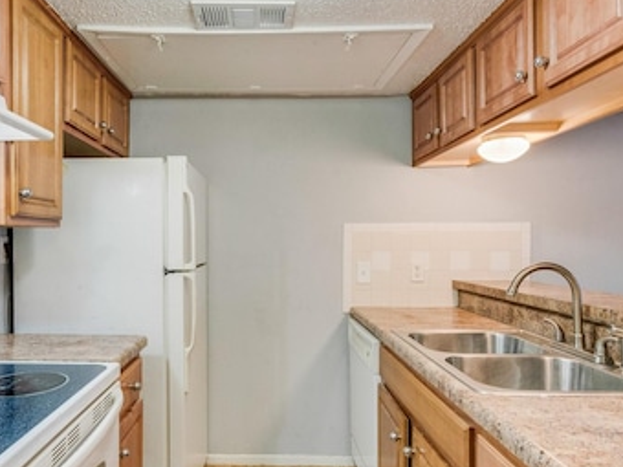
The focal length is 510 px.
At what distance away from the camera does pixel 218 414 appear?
8.98ft

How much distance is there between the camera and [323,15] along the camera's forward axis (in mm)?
1864

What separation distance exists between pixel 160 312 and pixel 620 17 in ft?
5.52

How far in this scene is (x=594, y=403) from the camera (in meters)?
1.16

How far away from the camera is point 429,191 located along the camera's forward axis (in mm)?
2901

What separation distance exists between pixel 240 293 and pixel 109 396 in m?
1.44

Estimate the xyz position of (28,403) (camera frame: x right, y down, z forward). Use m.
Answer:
(-0.66, 0.40, 1.09)

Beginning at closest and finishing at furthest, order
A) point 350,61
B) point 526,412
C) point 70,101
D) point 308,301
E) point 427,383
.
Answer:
point 526,412, point 427,383, point 70,101, point 350,61, point 308,301

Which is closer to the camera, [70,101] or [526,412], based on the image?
[526,412]

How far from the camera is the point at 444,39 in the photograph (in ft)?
7.10

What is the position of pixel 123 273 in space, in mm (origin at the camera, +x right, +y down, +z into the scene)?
(-756, 163, 1942)

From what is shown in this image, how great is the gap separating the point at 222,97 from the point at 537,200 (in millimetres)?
1802

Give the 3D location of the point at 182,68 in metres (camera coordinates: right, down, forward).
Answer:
(-0.61, -0.75, 2.32)

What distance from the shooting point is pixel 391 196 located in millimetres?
2880

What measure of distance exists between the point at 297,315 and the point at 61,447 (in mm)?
1837

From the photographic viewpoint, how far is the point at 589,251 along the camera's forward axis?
294cm

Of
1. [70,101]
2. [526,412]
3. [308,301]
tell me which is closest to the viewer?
[526,412]

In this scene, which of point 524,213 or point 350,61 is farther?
point 524,213

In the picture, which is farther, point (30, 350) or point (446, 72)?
point (446, 72)

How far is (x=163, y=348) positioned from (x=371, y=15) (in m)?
1.47

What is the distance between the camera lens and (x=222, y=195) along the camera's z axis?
278 cm

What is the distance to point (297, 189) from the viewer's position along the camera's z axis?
2832 mm

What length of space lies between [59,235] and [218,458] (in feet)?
5.14
